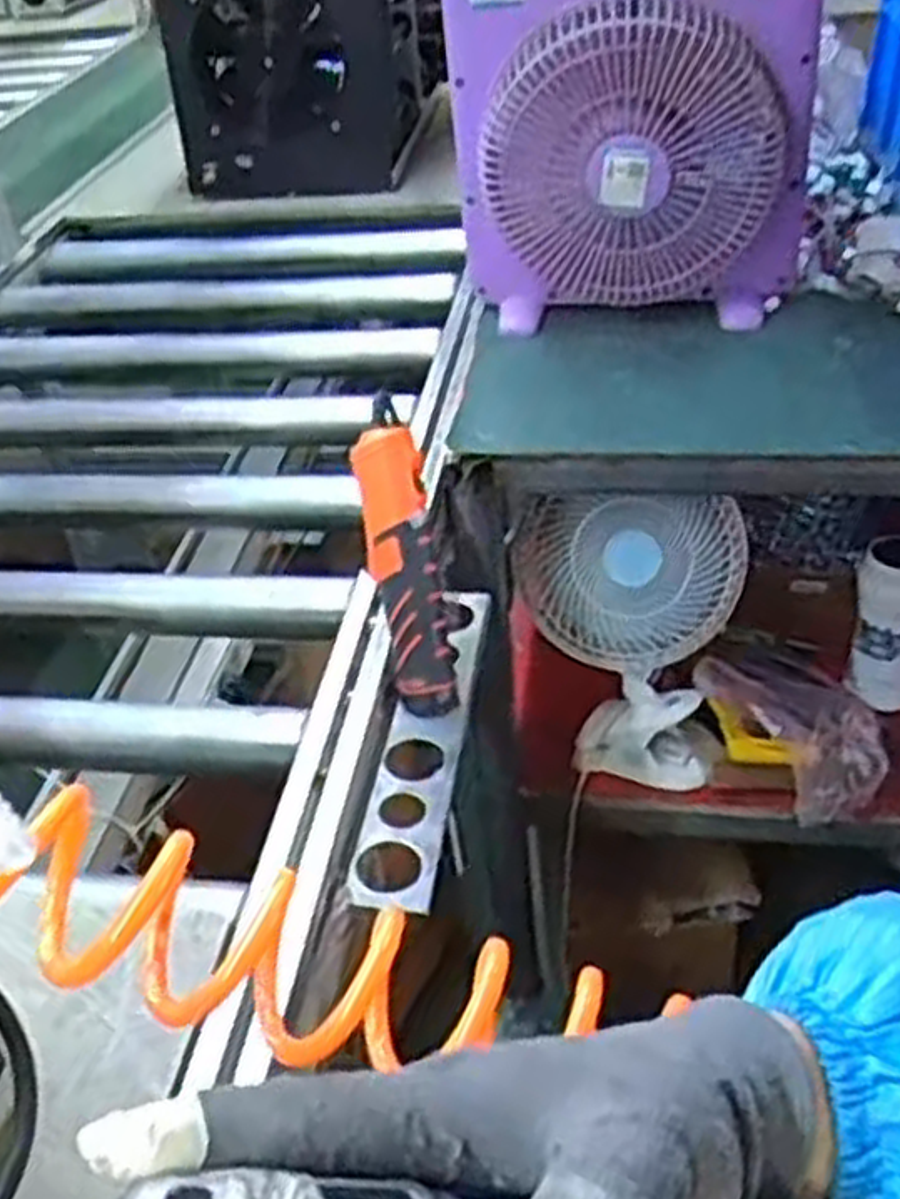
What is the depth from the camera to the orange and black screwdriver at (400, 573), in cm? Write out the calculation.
Opposite edges: (377, 396), (447, 714)
Real size across the line of sight ≈ 22.1 cm
Apparent size = sqrt((447 - 377)^2 + (714 - 396)^2) = 326 px
Focal length ≈ 1190 px
Depth = focal length * real size / apparent size = 1190 * 22.1 / 326 = 80.7 cm
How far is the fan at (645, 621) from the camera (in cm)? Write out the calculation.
Opposite edges: (641, 494), (643, 787)
Real size across the line of sight ≈ 28.9 cm
Apparent size = sqrt((643 - 641)^2 + (787 - 494)^2) = 293 px
Depth = focal length * real size / apparent size = 1190 * 28.9 / 293 = 117.4 cm
